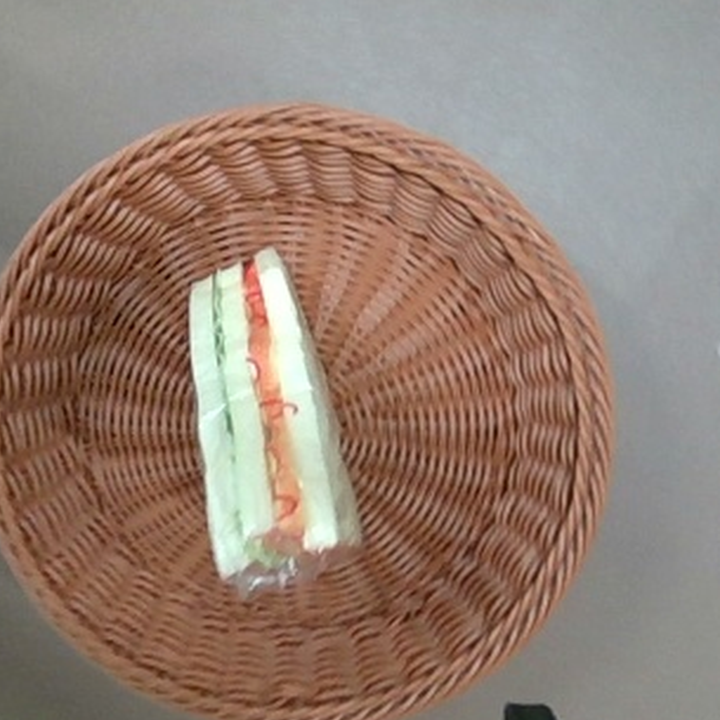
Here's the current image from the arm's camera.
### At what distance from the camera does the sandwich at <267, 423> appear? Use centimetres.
37.2 centimetres

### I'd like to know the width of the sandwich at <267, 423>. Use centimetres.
5.6 centimetres

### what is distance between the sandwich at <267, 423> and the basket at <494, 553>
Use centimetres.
14.8 centimetres

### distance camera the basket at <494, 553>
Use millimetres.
450 millimetres

